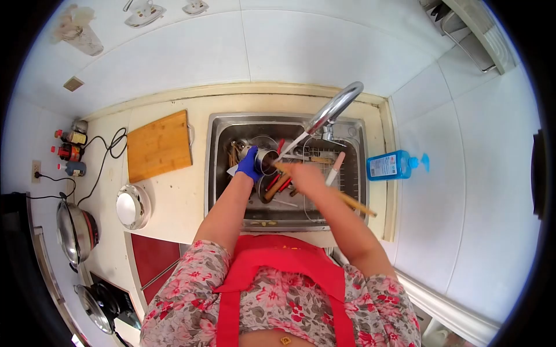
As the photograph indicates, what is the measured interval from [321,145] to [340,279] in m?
0.56

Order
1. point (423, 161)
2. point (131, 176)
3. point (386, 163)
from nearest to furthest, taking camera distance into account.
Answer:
1. point (423, 161)
2. point (386, 163)
3. point (131, 176)

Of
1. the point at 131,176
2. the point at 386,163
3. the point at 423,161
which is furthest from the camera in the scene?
the point at 131,176

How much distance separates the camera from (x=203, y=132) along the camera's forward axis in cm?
61.4

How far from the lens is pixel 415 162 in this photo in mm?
415

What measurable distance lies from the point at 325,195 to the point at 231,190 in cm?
22.5

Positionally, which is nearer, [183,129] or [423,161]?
[423,161]

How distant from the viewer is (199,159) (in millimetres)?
608

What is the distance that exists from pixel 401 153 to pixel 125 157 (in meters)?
1.07

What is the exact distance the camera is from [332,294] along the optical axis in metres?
0.20

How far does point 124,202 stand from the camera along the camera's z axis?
498mm

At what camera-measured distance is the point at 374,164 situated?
1.875ft

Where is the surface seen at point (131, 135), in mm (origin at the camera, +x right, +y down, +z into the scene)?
(-637, -179, 598)

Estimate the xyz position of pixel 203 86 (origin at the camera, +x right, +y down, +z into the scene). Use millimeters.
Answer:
(-266, -338, 582)

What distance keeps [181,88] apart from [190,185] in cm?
39.1

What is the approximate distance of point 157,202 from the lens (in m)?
0.60

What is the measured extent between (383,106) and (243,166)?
645mm

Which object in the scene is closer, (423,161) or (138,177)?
(423,161)

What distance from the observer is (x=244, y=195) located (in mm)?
451

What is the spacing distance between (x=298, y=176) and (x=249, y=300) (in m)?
0.30

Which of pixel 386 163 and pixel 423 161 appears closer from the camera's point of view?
pixel 423 161

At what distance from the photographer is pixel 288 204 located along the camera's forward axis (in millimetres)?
804

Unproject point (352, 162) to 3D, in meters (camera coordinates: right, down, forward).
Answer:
(0.318, -0.051, 0.670)
